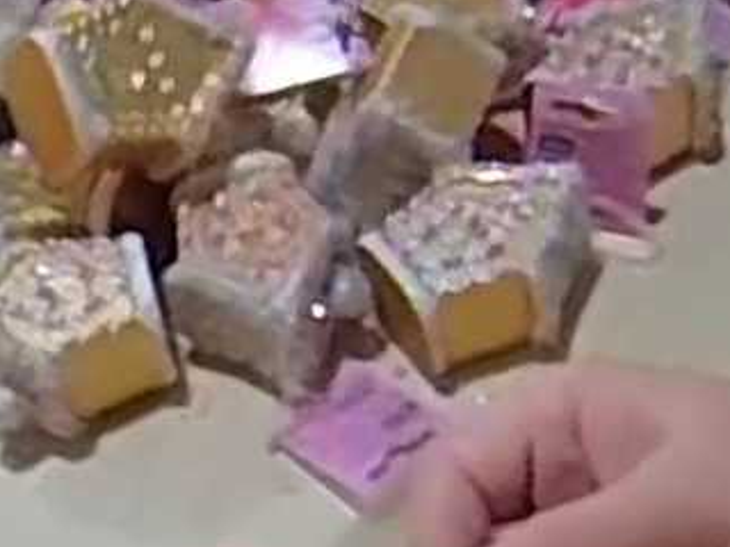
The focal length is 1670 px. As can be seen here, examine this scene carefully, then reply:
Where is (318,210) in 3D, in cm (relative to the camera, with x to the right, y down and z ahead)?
(-1.7, -2.3, 62.1)

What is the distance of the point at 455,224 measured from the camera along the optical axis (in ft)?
1.995

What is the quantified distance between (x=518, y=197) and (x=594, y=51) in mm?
88

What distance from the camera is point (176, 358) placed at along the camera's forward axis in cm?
61.4

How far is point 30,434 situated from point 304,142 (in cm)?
15.7

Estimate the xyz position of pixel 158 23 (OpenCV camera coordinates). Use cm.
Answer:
(-7.5, -9.0, 61.4)

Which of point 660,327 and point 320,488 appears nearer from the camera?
point 320,488

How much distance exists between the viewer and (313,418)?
59.5cm

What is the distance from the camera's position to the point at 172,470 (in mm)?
603

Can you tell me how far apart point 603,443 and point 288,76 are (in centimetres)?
35.0

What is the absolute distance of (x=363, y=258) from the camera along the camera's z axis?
1.980 feet

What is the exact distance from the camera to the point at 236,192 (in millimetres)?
629

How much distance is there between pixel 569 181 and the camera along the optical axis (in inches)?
24.15

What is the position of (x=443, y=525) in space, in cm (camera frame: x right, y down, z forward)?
(1.7, 5.5, 36.1)

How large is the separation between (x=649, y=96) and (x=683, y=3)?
2.31 inches

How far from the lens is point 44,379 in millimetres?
590

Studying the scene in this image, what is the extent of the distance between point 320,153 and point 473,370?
0.112 meters

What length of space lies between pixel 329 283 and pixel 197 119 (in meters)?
0.077

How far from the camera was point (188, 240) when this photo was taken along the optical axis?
2.045 ft

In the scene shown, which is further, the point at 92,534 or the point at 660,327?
the point at 660,327
